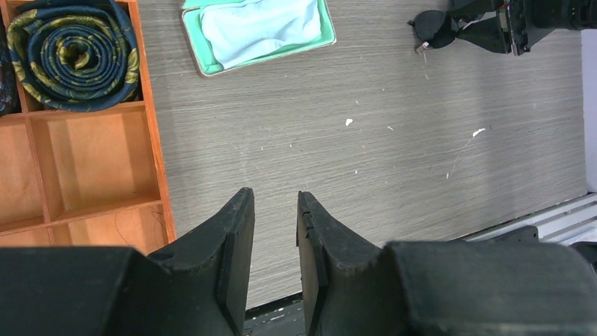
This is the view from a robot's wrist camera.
- From the jaws, how far left or right is the cloth @ (265, 23)?
- 1.3 centimeters left.
- How should I move, left or right, to get my gripper in line with the orange tray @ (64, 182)?
1: right
2: left
- 2
- What depth would a depth sensor at the camera report for the cloth @ (265, 23)?
1: 126.2 centimeters
2: 65.6 centimeters
3: 17.7 centimeters
4: 34.1 centimeters
- 4
- Along the direction of approach, how far does the orange tray lie ahead of the tips?
1: 8.3 centimeters
2: 15.3 centimeters
- 1
